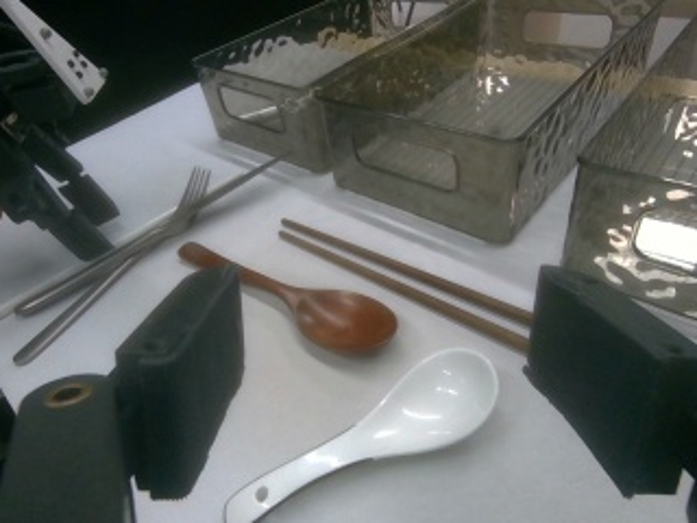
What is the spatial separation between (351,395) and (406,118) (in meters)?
0.166

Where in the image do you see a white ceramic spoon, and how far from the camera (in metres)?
(395, 426), 0.215 metres

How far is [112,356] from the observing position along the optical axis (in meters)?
0.284

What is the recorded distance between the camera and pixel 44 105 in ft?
0.928

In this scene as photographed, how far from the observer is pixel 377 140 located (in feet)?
1.045

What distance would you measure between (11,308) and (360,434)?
274 millimetres

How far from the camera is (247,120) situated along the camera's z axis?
0.421 metres

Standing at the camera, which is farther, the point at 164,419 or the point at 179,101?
the point at 179,101

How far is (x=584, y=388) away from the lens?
0.277ft

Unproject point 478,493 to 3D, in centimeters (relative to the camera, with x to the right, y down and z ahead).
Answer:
(5.4, 9.8, 19.9)

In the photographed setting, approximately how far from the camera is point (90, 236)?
1.091 feet

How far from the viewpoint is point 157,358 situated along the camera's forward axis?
6.5 centimetres

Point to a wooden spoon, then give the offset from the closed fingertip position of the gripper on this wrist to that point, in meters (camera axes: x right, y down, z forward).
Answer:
(340, 317), offset (-0.012, 0.023, 0.144)

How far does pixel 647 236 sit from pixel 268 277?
21.0cm

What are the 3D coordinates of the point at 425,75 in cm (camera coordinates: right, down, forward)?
(7.1, -17.2, 43.7)

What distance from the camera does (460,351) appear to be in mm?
225

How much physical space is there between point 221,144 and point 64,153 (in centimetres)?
15.2

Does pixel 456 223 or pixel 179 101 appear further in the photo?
pixel 179 101

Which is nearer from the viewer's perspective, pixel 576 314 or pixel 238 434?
pixel 576 314
